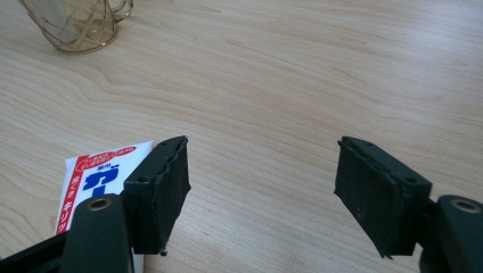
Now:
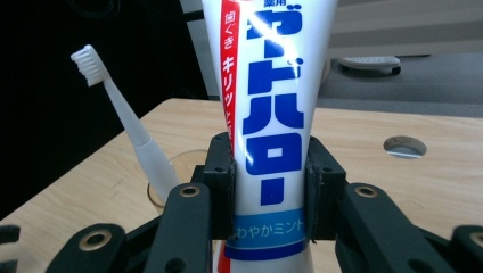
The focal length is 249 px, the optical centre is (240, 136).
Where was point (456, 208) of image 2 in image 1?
[309, 27]
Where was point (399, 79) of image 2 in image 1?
out of view
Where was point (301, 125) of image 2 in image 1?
moved
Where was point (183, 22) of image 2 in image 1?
out of view
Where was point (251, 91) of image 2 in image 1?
moved
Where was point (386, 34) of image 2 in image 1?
out of view
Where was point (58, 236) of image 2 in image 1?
out of view
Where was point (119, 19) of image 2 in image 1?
out of view
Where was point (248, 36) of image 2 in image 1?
moved
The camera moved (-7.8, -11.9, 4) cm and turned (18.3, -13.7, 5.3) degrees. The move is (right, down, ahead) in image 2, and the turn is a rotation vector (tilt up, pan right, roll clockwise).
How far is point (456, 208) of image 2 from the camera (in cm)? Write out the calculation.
Same point in image 1: (309, 27)
Lens distortion: small
Corrected for the turn = (309, 27) rotated by (-18.3, 13.7, -5.3) degrees = (362, 99)
Disparity in y = 99 - 208 = -109 px
Pixels from centre = 99 - 136 = -37 px
Depth = (focal length * move down - pixels from centre * move ahead) / disparity = (249 * (-11.9) - (-37) * 4) / (-109) = (-2963.1 - (-148)) / (-109) = -2815.1 / (-109) = 25.8 cm
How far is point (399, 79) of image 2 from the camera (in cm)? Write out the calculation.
Same point in image 1: out of view, so can't triangulate
Depth ≈ 157.6 cm
